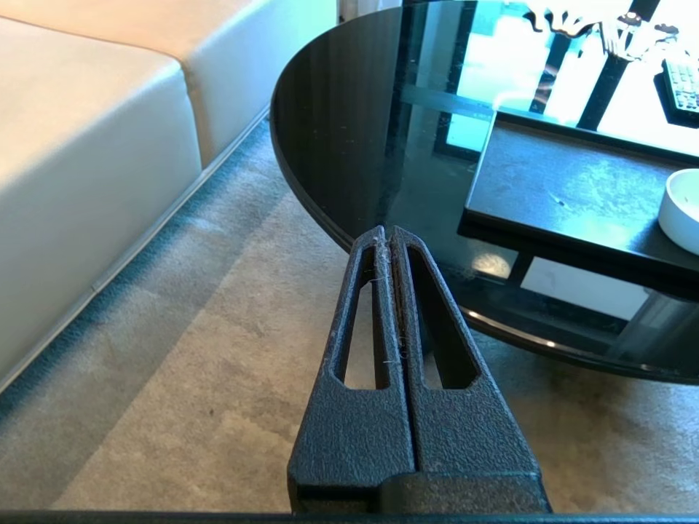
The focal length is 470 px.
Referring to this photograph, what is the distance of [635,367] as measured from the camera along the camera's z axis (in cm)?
42.8

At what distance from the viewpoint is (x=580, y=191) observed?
1.956ft

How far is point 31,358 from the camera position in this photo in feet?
2.45

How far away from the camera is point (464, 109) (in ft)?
2.42

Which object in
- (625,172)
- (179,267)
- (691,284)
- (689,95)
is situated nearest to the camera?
(691,284)

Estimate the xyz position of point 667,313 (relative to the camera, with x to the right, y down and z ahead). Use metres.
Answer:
(0.317, 0.052, 0.474)

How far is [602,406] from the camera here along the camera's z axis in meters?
0.87

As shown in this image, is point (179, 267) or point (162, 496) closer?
point (162, 496)

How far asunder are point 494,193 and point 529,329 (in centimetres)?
19.7

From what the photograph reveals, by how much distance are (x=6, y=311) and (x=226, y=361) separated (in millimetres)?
370

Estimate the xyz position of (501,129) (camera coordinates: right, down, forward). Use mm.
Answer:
(216, -188, 683)

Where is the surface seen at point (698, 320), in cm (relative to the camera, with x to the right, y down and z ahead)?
(34.6, 5.8, 47.0)

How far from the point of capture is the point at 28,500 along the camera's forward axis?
726 mm

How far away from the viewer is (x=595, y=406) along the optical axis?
871 millimetres

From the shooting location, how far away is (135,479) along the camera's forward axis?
2.475ft

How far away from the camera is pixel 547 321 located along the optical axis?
46.1 centimetres

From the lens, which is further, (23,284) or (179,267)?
(179,267)

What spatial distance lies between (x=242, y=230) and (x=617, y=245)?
2.789 ft

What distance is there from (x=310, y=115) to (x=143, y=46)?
45.5cm

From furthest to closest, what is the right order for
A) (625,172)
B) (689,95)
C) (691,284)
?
1. (689,95)
2. (625,172)
3. (691,284)

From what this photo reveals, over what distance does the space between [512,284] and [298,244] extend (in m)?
0.71

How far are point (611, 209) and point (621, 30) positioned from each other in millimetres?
637

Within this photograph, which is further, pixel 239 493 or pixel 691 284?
pixel 239 493
